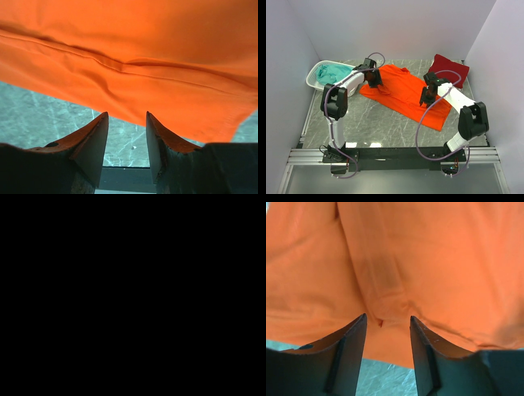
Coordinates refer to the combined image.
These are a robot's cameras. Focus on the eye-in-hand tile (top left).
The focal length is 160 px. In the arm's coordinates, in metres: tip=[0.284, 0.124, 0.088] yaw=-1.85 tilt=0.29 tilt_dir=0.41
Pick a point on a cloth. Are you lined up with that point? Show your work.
Cloth: pixel (133, 52)
Where the gripper would land: (138, 79)
Error right in the picture ≈ -0.008 m
Error up in the picture ≈ 0.033 m
Picture right, in the arm's axes = (cos(yaw), sin(yaw)) = (cos(-1.85), sin(-1.85)) = (-0.276, -0.961)
Picture up, in the arm's axes = (-sin(yaw), cos(yaw)) = (0.961, -0.276)
Move = error right × picture right + error up × picture up = -0.008 × (-0.276, -0.961) + 0.033 × (0.961, -0.276) = (0.034, -0.001) m
New position = tip + move = (0.284, 0.124) + (0.034, -0.001) = (0.318, 0.123) m
Distance to move = √(0.034² + (-0.001)²) = 0.034 m
Lined up (within 0.02 m)? 0.034 ≥ 0.02, so no
